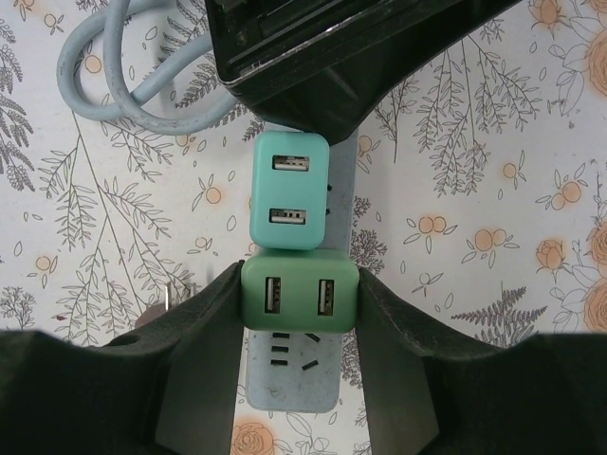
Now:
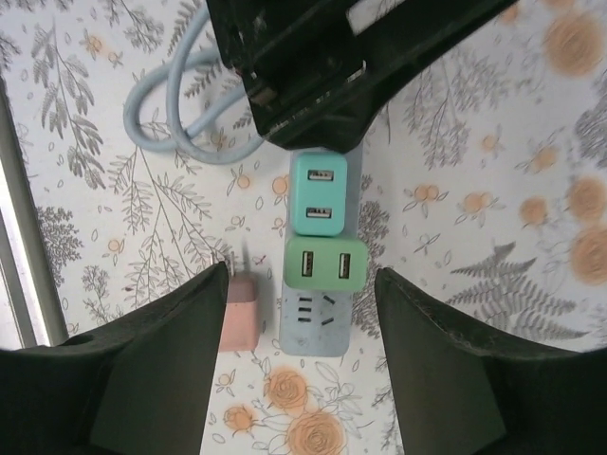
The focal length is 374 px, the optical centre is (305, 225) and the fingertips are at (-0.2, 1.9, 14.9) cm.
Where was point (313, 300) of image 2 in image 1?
[291, 337]
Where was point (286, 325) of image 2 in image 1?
[255, 369]
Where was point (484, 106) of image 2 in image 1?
[508, 127]
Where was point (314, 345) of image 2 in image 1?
[292, 397]
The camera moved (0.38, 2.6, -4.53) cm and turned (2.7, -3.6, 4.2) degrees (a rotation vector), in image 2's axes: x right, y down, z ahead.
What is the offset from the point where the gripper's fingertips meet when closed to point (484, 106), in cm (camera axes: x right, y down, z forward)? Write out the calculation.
Same point in image 1: (508, 127)
Lens distortion: small
Corrected for the turn = (508, 127) rotated by (-2.7, 3.6, -4.2) degrees = (529, 127)
Parallax in x = 529 - 484 = 45 px
Pixels from centre = 529 - 305 = 224 px
Depth = (focal length × move right - pixels from centre × move ahead) / parallax = (374 × 0.38 - 224 × (-4.53)) / 45 = (142.12 - (-1014.72)) / 45 = 1156.84 / 45 = 25.7 cm
Right of the camera ≈ 12.4 cm
Down from the camera ≈ -8.3 cm
Offset = (right, down, depth) - fingertips = (12.4, -8.3, 25.7) - (-0.2, 1.9, 14.9) = (12.6, -10.2, 10.8) cm
Would the fingertips close on that exact spot? no
